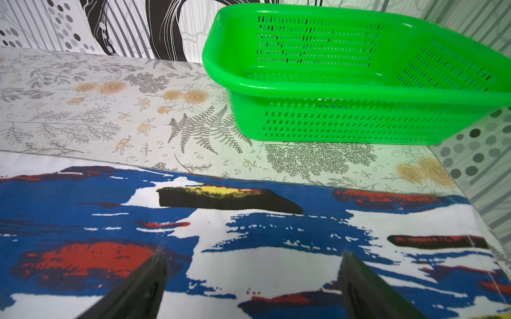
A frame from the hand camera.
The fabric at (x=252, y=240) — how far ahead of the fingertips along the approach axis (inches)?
2.2

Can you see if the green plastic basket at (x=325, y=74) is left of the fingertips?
no

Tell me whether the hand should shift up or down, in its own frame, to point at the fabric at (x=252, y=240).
down

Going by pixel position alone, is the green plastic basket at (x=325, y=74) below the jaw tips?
no

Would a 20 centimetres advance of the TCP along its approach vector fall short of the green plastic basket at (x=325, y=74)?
yes

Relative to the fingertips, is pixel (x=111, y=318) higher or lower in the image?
lower

